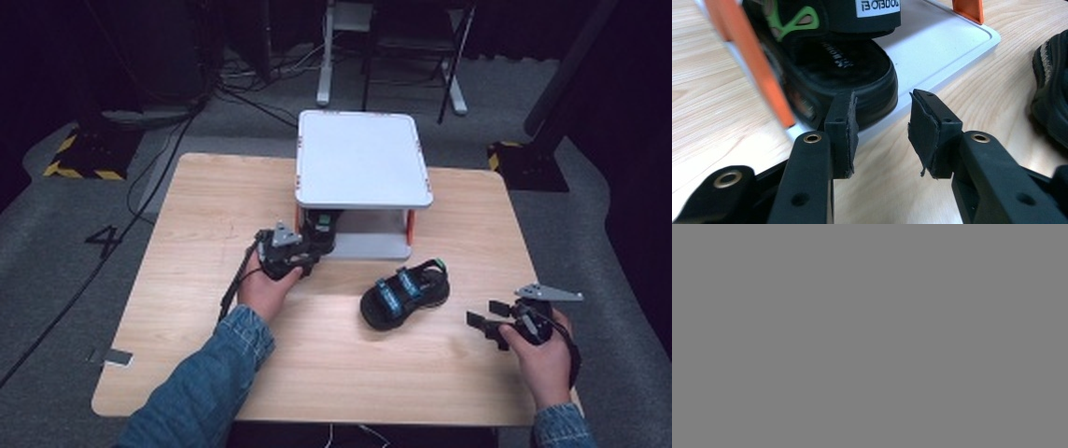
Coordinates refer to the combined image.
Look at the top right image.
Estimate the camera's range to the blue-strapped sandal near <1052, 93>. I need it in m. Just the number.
0.16
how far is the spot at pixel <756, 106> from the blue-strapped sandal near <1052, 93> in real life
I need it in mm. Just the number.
225
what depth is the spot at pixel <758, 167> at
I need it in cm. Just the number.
12
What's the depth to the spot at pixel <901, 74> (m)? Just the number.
0.17
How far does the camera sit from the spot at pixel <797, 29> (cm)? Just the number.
12
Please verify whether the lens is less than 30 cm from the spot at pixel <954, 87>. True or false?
true
